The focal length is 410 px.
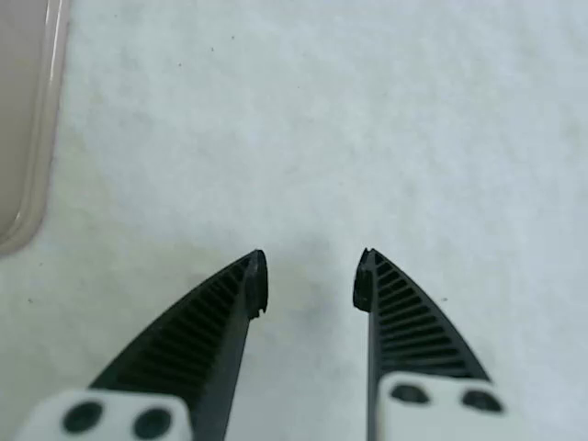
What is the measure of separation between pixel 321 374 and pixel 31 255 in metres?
0.139

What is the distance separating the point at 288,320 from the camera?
192 millimetres

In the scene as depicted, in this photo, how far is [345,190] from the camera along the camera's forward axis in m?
0.202

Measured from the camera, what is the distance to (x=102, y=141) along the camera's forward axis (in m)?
0.194

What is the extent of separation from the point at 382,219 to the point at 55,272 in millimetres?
151

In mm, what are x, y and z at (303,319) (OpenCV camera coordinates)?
(1, 46, 193)

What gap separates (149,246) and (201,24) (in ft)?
0.364

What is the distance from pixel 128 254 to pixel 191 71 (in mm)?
92

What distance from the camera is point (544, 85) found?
0.708 ft

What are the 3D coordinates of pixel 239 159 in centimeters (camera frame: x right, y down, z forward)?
(-3.0, -2.9, 19.8)

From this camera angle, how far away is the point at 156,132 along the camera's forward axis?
7.72 inches

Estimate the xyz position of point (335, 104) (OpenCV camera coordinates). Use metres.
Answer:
(0.017, -0.058, 0.206)

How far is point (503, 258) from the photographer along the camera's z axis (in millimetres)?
205

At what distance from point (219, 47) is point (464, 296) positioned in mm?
170

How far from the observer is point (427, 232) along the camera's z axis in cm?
20.3

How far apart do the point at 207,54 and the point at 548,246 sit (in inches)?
7.59

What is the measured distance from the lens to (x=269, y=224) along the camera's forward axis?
196 millimetres

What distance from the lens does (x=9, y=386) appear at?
0.176 m
